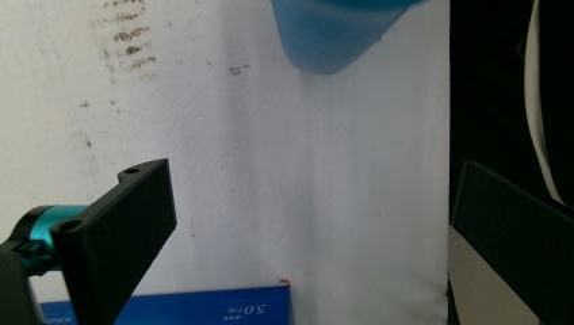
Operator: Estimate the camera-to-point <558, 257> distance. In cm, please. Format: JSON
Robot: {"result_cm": 6.4}
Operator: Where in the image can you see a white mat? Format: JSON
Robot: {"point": [305, 168]}
